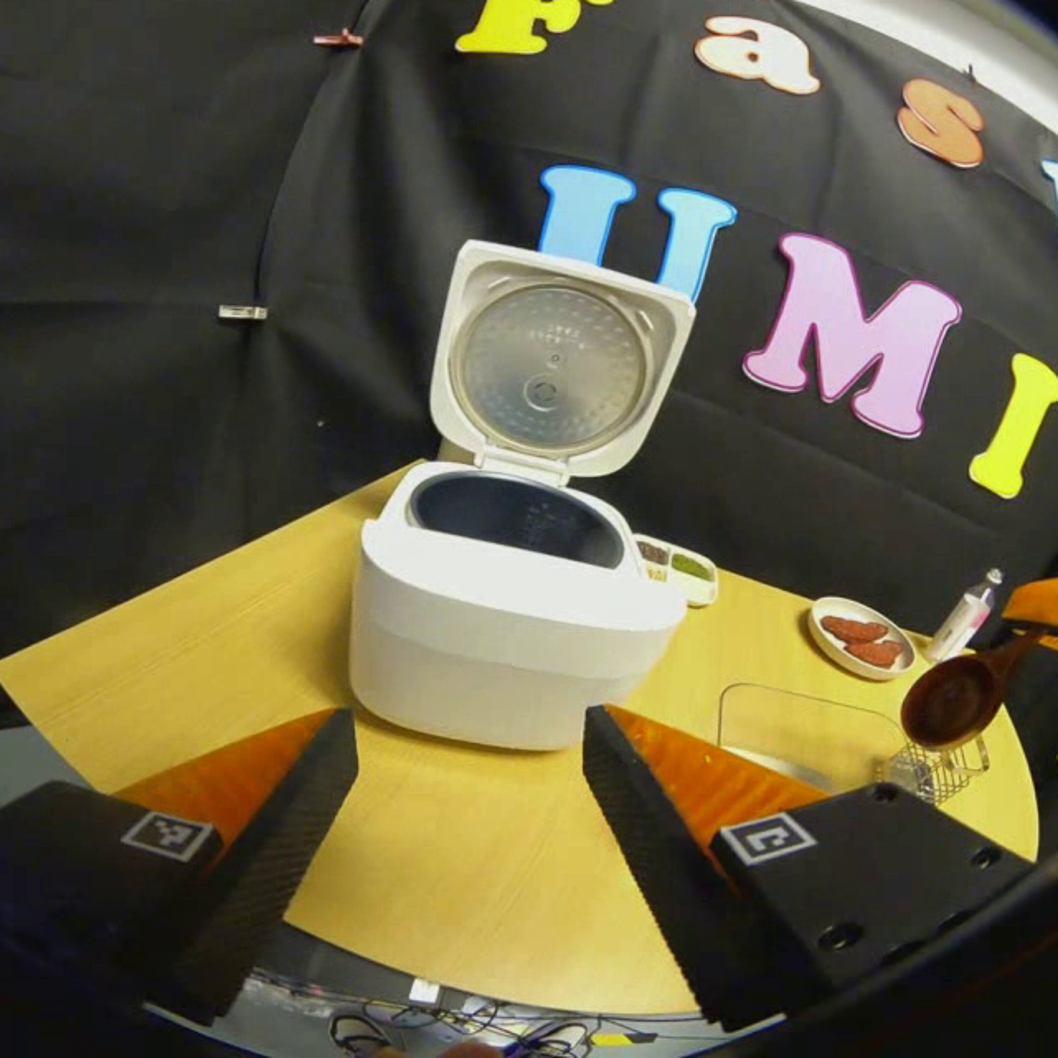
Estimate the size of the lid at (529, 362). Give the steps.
Real span ≈ 23.8 cm
Endpoints: (439, 342), (664, 394)
Apparent span = √((664 − 439)² + (394 − 342)²) = 231 px
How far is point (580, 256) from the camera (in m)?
0.794
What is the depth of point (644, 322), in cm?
46.3
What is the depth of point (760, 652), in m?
0.572
